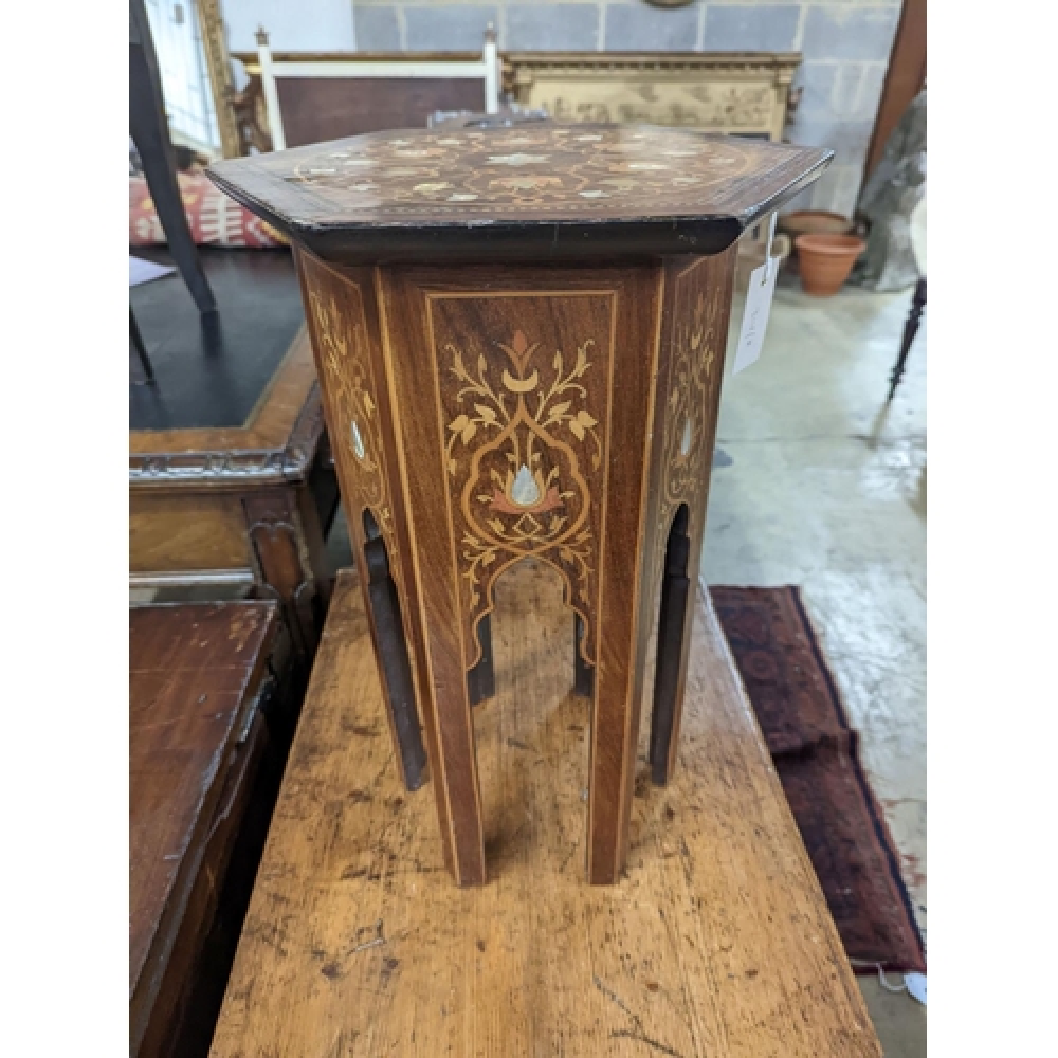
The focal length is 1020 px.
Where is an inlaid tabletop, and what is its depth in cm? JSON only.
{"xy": [523, 187], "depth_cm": 62.1}
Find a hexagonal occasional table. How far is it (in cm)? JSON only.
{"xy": [521, 405], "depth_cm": 61.9}
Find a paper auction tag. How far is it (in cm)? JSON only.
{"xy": [756, 314], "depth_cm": 73.6}
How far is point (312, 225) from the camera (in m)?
0.562
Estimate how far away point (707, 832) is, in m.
0.832
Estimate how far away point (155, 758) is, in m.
0.838
